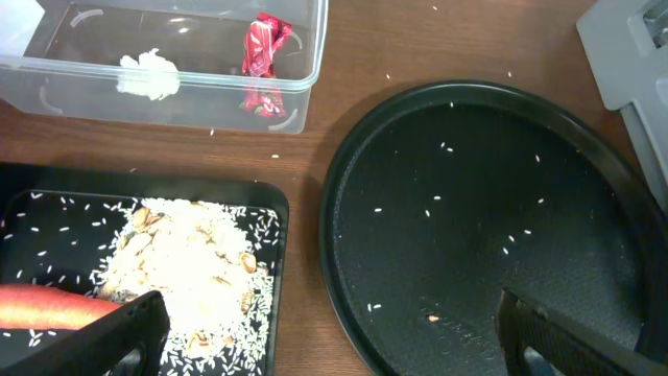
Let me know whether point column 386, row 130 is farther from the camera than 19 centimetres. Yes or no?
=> Yes
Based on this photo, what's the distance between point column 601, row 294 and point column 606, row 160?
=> Approximately 15.1 centimetres
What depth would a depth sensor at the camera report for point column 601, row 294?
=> Approximately 33.4 centimetres
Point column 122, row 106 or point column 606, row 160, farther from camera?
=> Point column 606, row 160
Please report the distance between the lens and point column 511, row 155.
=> Approximately 38.4 centimetres
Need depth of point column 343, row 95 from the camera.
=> Approximately 39.5 centimetres
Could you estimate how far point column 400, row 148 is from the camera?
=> Approximately 37.1 centimetres
